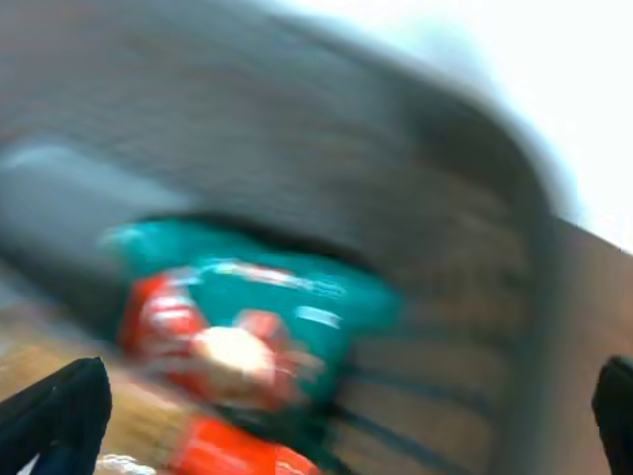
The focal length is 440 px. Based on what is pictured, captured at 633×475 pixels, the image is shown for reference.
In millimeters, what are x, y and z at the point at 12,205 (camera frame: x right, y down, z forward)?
(-257, -27, 395)

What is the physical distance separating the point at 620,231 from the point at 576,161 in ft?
0.511

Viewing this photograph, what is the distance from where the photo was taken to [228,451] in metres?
0.255

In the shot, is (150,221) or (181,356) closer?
(181,356)

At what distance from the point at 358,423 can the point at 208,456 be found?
108 millimetres

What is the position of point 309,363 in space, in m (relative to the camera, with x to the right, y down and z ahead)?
(-0.004, 0.090, 0.313)

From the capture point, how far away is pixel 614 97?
0.346 meters

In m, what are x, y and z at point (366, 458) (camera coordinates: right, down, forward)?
(0.034, 0.148, 0.291)

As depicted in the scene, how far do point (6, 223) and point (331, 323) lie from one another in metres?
0.291

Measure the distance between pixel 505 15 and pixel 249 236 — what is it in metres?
0.267

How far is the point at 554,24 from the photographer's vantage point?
0.314 metres

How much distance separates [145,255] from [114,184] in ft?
0.274

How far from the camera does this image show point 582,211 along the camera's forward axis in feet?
1.675

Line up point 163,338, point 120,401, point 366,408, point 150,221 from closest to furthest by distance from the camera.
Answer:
point 120,401, point 366,408, point 163,338, point 150,221

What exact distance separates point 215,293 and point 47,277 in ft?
0.533

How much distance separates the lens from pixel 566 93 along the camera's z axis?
363mm

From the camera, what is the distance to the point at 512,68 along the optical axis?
0.362m

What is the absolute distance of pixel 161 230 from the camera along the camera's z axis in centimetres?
37.1

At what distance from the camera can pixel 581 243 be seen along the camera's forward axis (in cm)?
53.8

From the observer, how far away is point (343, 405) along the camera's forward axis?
329mm

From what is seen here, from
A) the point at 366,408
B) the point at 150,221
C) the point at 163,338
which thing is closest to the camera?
the point at 366,408

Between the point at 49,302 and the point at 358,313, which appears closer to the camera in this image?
the point at 358,313

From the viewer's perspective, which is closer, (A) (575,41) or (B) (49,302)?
(A) (575,41)
